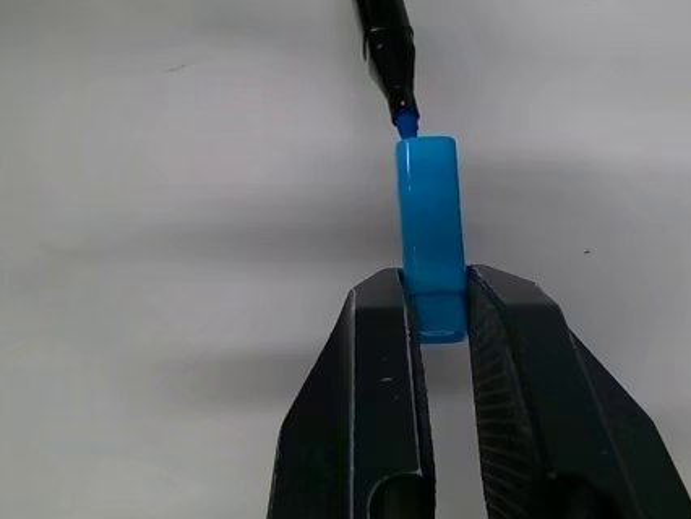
Input: Determine whether the cap @ (425, 232) is positioned at a distance of less than 6.1 cm from the camera. Reply YES or NO.
Output: NO
Input: Give the depth of pixel (540, 330) relative to the camera. I need it in centimetres.
Output: ~7.4 cm
Input: how far away is pixel (433, 141) from the camera in this shot
I need it in centimetres.
Output: ~10.3 cm
Input: Tell me the distance from the camera to pixel (409, 412). I need it in centimetres.
Output: ~6.5 cm
Input: What's the range from the camera to pixel (518, 339), in centimetres?
Output: ~7.2 cm
Input: distance pixel (524, 459) and the cap @ (425, 232)
I need it in centimetres.
Output: ~4.4 cm
